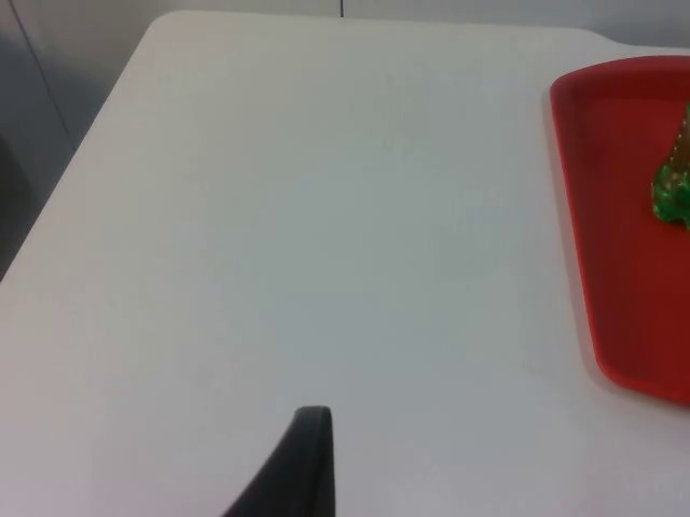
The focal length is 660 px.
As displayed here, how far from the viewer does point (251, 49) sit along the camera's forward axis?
0.708 meters

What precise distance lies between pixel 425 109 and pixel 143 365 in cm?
35.7

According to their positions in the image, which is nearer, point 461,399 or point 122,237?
point 461,399

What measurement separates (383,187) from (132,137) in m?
0.240

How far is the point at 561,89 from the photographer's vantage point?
629 mm

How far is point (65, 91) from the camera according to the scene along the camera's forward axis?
2.846 ft

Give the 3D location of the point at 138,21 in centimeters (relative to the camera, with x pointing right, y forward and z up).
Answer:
(-24.6, 77.9, 29.2)

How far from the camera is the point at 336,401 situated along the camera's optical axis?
43.3 centimetres

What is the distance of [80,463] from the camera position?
40.7cm

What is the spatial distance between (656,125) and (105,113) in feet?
1.701

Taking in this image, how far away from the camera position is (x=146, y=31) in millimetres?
788

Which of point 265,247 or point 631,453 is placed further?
point 265,247

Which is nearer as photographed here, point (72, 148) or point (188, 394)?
point (188, 394)

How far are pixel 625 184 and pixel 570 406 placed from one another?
9.10 inches

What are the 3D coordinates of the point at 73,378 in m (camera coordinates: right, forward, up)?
(-0.184, 0.447, -0.072)

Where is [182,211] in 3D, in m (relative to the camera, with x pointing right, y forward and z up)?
(-0.138, 0.549, 0.049)

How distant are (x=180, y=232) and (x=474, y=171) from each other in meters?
0.256

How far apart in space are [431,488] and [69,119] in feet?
2.438

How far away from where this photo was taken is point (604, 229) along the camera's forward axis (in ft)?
1.744

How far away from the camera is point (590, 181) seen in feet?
1.865

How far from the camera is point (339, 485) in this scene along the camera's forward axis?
39.7 centimetres

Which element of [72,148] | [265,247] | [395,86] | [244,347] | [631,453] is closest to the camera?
[631,453]

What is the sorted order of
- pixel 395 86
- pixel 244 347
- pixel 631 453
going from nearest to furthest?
pixel 631 453 < pixel 244 347 < pixel 395 86
